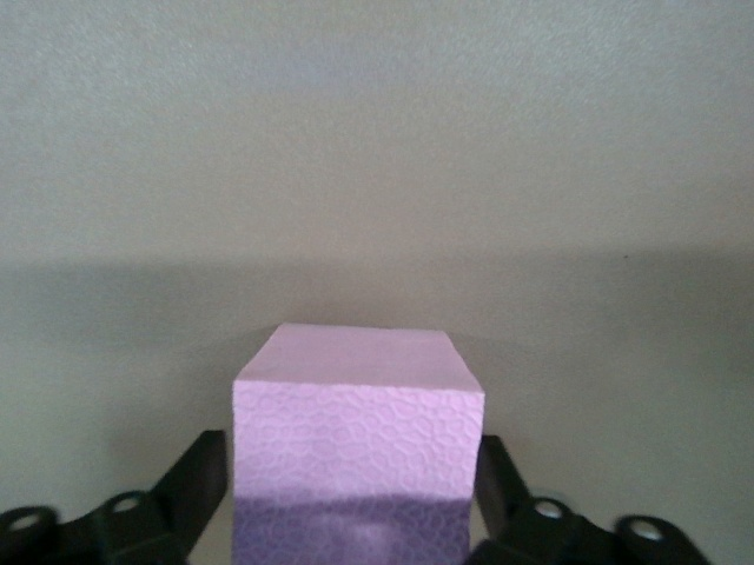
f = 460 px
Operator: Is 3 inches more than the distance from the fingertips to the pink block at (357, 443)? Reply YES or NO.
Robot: YES
